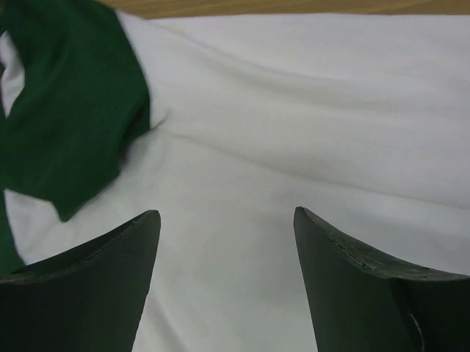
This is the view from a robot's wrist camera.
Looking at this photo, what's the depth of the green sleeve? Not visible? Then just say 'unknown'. I'd say 0.286 m.
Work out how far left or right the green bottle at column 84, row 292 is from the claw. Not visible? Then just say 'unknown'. unknown
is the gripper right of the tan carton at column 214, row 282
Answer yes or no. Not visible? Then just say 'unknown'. unknown
